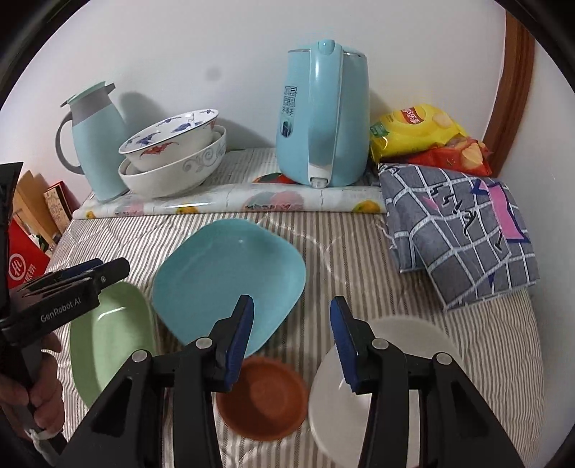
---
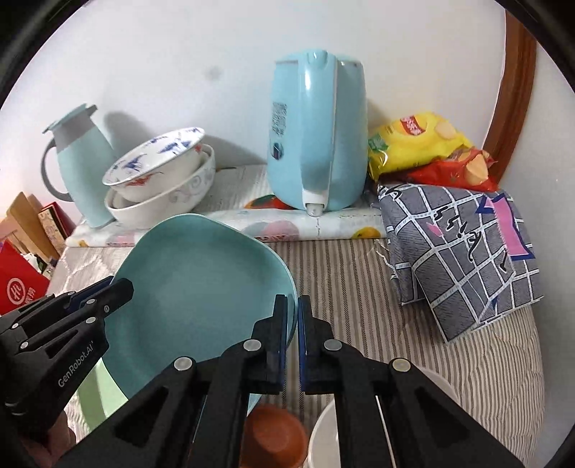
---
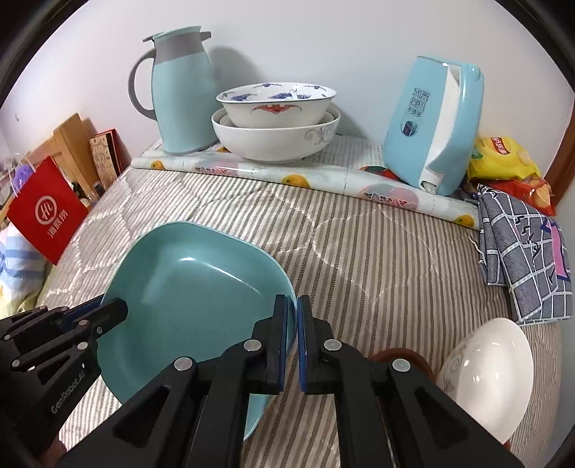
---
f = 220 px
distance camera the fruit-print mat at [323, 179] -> about 271 mm
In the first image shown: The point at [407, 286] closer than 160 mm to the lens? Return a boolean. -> false
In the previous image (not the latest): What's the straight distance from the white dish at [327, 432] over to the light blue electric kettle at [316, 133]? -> about 228 mm
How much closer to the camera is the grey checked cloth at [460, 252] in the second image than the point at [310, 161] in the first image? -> 61 mm
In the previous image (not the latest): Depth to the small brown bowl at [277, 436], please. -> about 140 mm
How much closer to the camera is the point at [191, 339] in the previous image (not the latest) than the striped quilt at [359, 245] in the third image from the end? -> 121 mm
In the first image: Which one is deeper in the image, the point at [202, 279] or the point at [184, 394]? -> the point at [202, 279]
